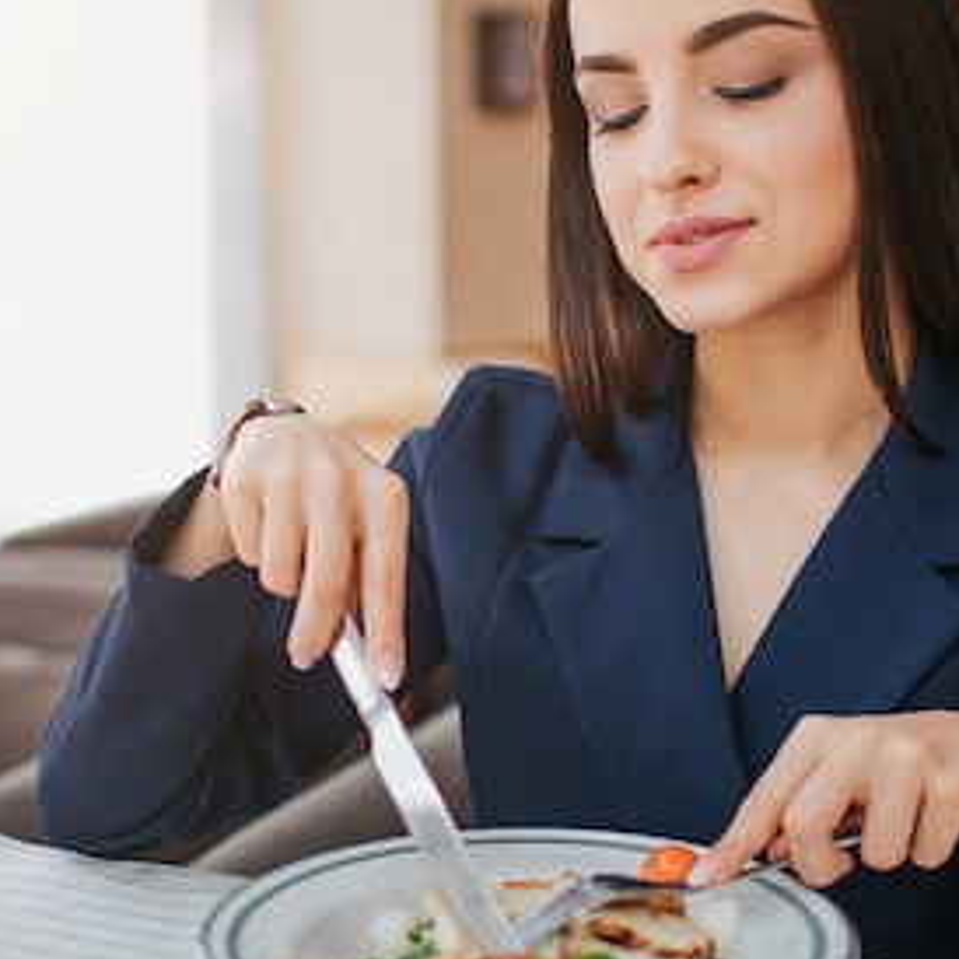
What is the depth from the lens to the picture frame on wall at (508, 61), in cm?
447.7
